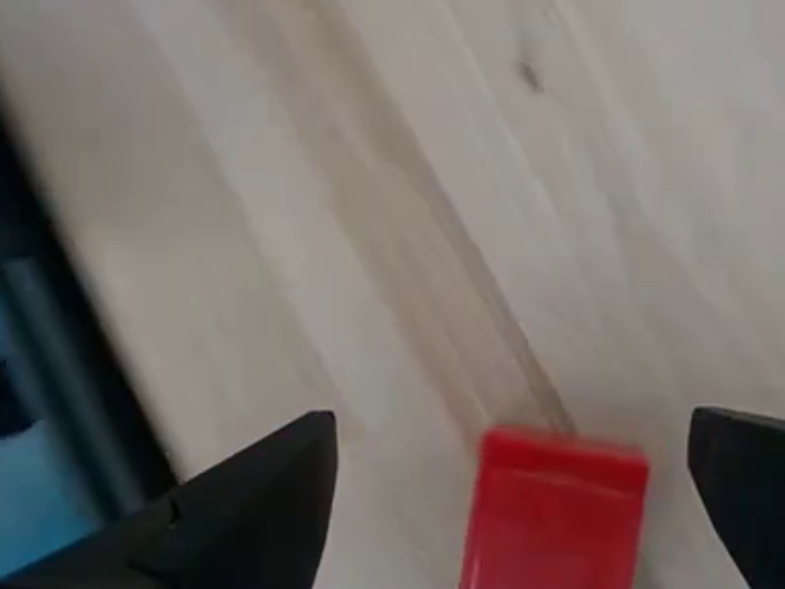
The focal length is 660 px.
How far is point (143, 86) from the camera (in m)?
0.171
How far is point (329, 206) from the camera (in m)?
0.161
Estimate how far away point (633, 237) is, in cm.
14.7
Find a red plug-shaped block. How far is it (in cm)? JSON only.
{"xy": [559, 484], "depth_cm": 13.5}
